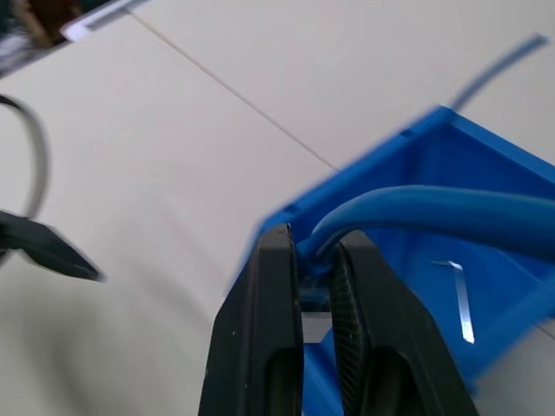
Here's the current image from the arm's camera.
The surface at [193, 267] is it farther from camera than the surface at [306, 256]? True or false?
True.
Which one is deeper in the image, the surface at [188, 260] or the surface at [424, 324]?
surface at [188, 260]
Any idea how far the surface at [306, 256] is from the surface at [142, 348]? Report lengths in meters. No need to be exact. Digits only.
0.23
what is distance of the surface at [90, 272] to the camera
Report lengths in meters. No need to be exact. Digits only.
0.21
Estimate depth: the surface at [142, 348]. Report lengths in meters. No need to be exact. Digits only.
0.26
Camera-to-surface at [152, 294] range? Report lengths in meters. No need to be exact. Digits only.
0.29
